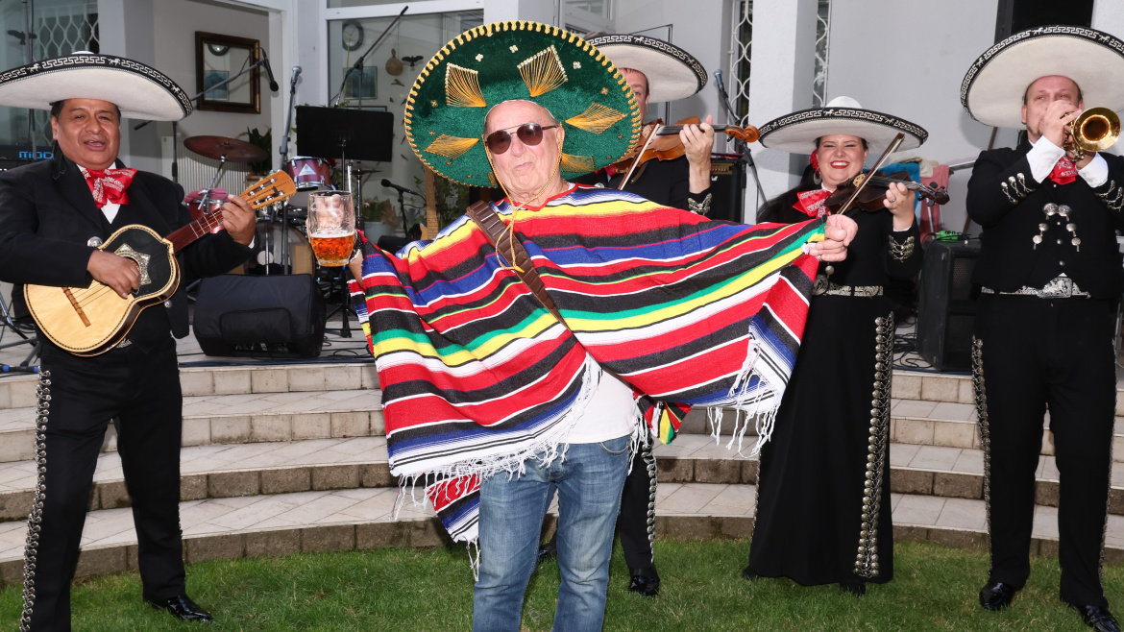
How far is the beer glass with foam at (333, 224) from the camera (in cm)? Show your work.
Endpoints: (329, 190), (332, 266)
Real size ≈ 19.8 cm
Apparent size = √((332 − 329)² + (266 − 190)²) = 76 px
Focal length ≈ 880 px
Depth = focal length × real size / apparent size = 880 × 19.8 / 76 = 229.3 cm
